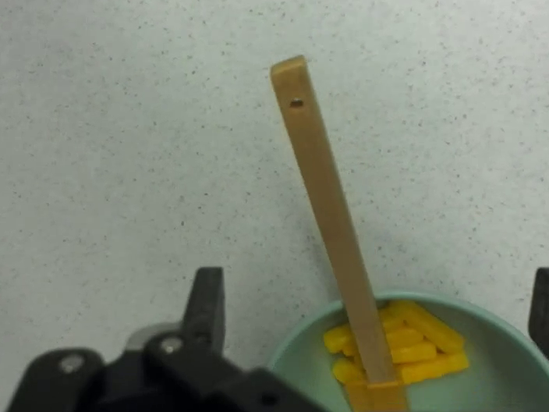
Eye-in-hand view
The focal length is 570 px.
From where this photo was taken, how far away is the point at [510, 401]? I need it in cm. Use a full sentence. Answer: The point at [510, 401] sits 35.4 cm from the camera.
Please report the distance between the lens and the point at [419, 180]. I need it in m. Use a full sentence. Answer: In camera coordinates, the point at [419, 180] has a depth of 0.365 m.
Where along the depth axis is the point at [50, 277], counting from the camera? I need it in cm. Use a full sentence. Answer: The distance from the camera to the point at [50, 277] is 44.6 cm.
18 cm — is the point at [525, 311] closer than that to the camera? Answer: no
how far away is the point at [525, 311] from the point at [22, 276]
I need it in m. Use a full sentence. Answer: The direct distance between the point at [22, 276] and the point at [525, 311] works out to 0.372 m.
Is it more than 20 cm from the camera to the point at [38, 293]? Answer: yes
